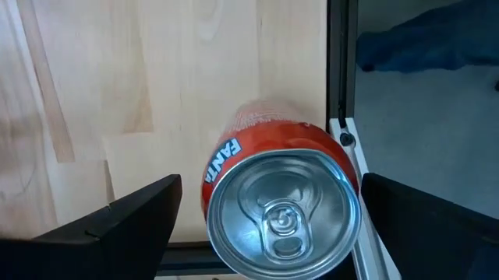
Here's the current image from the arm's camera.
Operator: First claim: the orange Fanta can at pixel (281, 210) is nearer the camera than the black frame rail at pixel (340, 70). Second claim: the black frame rail at pixel (340, 70) is nearer the camera than the orange Fanta can at pixel (281, 210). Which is true, the first claim or the second claim?
Robot: the first claim
Operator: Would shoving the black frame rail at pixel (340, 70) leftward bring it closer to the middle of the picture?
Robot: yes
Operator: If someone viewed this photo upside down, would the black frame rail at pixel (340, 70) look higher than the orange Fanta can at pixel (281, 210) to them?
Robot: no
